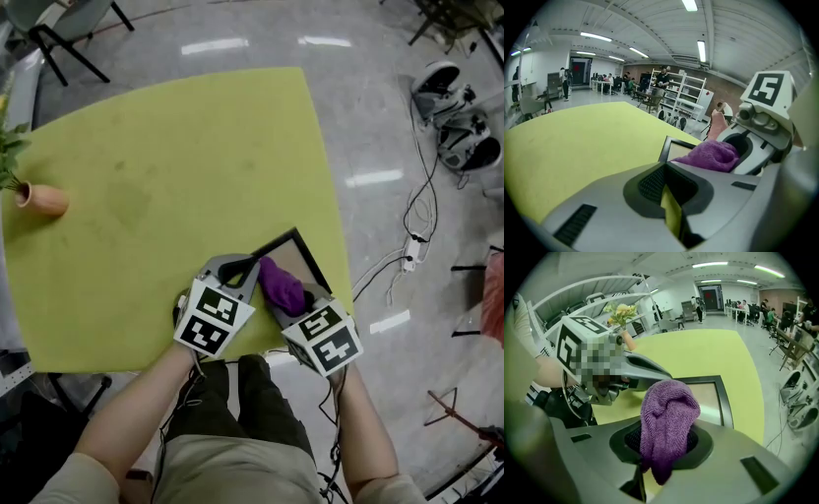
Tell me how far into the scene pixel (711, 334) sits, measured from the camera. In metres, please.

0.284 metres.

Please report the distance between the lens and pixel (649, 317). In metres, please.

1.803 metres.

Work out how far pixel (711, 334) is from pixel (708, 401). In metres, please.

0.333 metres.

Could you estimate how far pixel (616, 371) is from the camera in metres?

0.090 metres.

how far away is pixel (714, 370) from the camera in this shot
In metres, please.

0.160 metres.

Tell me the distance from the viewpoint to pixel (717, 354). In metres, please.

0.190 metres.

